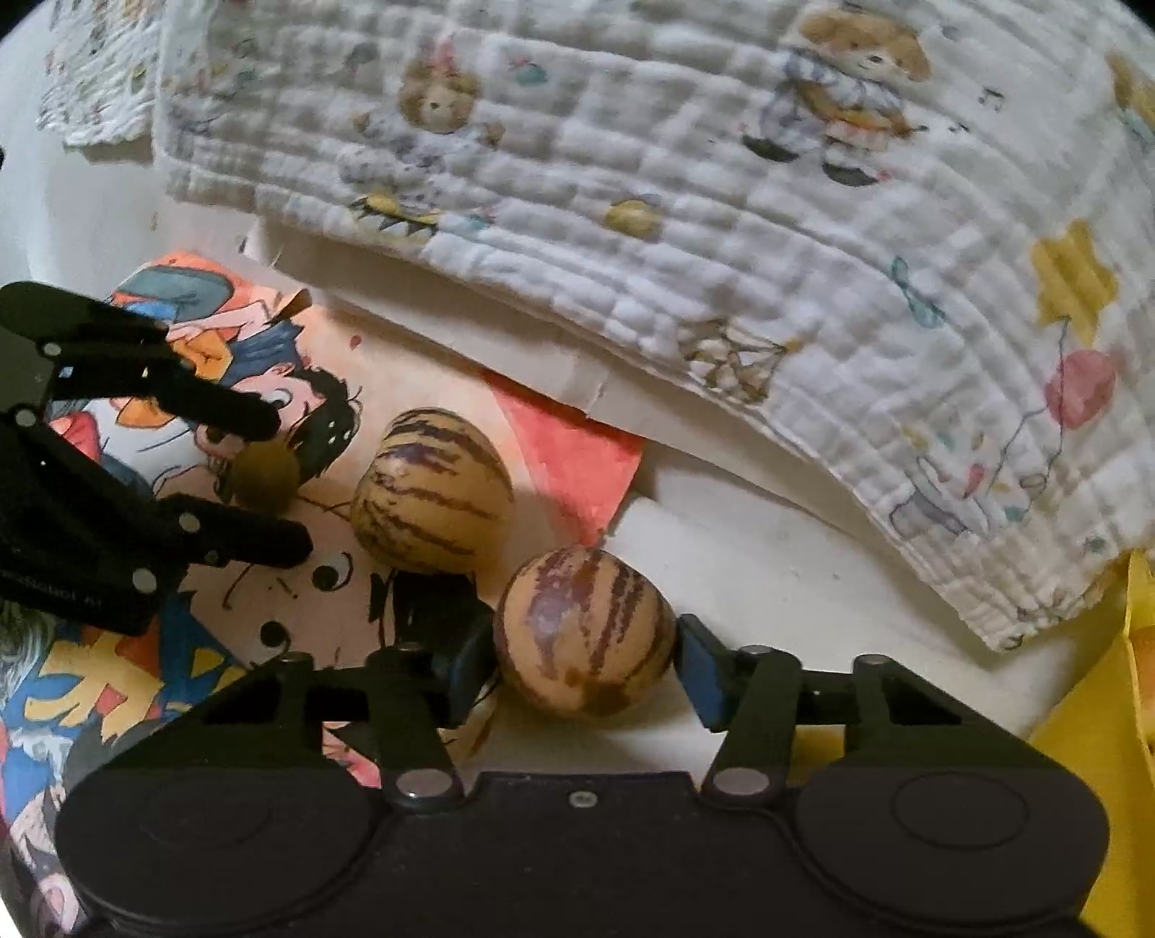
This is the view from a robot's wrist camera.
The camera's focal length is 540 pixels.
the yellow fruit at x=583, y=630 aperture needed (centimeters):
4
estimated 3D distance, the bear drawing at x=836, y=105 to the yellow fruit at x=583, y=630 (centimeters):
14
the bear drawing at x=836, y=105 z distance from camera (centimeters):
10
